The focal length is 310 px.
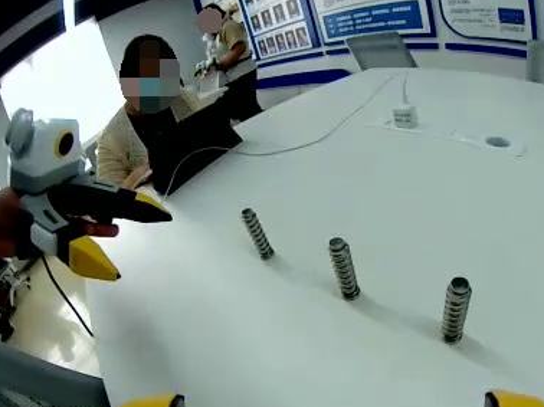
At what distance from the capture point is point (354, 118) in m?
0.61

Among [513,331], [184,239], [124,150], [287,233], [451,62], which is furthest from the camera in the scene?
[451,62]

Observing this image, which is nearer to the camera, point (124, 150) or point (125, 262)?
point (125, 262)

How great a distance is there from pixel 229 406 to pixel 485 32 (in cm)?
229.6

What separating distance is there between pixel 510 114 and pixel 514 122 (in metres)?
0.06

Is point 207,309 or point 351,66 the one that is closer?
point 207,309

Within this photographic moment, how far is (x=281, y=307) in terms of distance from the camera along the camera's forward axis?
253 mm

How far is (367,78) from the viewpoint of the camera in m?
0.96

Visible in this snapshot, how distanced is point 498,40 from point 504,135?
1.77m

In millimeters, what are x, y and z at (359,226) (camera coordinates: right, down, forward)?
(91, 23, 309)

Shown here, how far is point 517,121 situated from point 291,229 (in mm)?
467

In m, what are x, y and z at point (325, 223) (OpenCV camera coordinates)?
(0.060, 0.022, 0.332)

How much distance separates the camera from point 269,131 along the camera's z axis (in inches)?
27.94

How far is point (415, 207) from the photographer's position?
30.4 centimetres

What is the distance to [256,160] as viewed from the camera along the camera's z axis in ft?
1.89

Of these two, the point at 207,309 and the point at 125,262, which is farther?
the point at 125,262

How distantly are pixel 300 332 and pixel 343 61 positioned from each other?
287.5 centimetres

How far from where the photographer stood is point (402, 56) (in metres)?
1.52

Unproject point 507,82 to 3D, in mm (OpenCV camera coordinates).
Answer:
(643, -395, 636)

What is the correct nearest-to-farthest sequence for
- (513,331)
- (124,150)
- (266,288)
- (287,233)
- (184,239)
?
(513,331) < (266,288) < (287,233) < (184,239) < (124,150)

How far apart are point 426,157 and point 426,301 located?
254mm

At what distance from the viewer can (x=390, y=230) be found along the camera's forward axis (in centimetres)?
28.6

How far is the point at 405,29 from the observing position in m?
1.92
